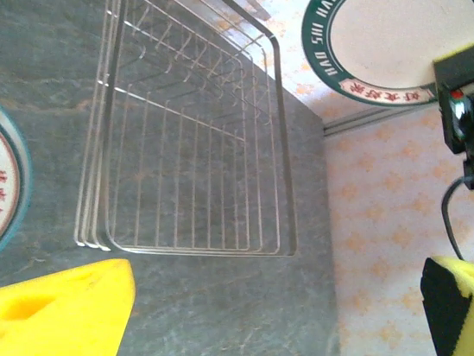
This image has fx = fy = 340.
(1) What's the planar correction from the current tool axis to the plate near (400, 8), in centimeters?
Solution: 12.0 right / 5.3 up
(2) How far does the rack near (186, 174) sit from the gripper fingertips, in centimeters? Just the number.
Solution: 44.9
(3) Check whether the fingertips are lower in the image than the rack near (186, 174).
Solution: yes
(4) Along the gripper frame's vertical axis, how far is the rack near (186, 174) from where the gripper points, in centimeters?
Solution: 19.1 down
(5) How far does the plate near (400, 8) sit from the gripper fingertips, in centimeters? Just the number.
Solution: 31.9
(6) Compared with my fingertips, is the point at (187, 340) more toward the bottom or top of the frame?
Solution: bottom
